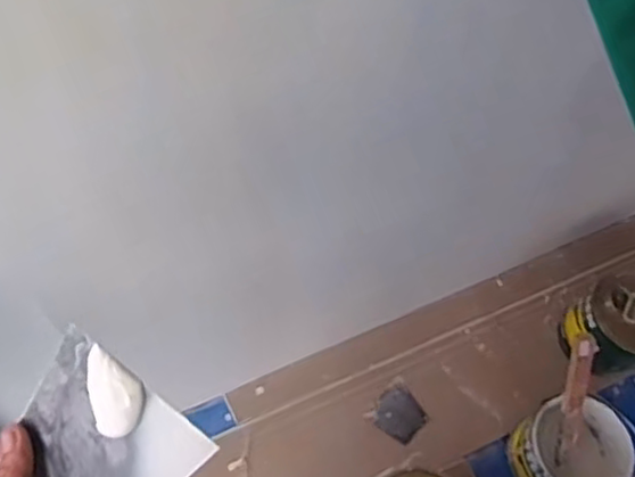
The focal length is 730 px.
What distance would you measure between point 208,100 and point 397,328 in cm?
107.7

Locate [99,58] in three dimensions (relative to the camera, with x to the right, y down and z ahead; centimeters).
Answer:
(-17.9, -14.7, 57.5)

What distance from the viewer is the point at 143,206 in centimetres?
80.4

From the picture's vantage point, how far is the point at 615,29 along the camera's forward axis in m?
0.20

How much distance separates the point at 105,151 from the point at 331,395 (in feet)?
3.30

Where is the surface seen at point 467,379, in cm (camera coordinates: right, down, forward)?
(30.8, 28.5, 160.9)

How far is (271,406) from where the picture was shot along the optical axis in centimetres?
156.0

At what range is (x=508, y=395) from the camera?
1.60 m

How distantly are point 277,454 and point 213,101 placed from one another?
102.5cm

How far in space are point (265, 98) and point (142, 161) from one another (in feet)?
0.47

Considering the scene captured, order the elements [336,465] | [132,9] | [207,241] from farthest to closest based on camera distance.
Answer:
[336,465] > [207,241] > [132,9]

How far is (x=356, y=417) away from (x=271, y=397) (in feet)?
0.58

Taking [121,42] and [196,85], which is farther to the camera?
[196,85]

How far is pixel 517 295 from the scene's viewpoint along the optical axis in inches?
65.15

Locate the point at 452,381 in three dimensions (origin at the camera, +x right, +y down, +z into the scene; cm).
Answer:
(27.6, 28.9, 160.4)

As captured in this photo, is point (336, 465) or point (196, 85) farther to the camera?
point (336, 465)

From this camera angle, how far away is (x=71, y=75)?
1.900 feet

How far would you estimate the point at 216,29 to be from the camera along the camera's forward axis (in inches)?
23.58

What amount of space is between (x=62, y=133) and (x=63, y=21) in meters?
0.14

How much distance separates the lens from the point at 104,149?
0.69 metres

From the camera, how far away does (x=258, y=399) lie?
1.56 meters

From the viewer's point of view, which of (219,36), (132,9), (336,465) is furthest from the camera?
(336,465)

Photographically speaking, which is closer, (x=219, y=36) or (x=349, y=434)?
(x=219, y=36)
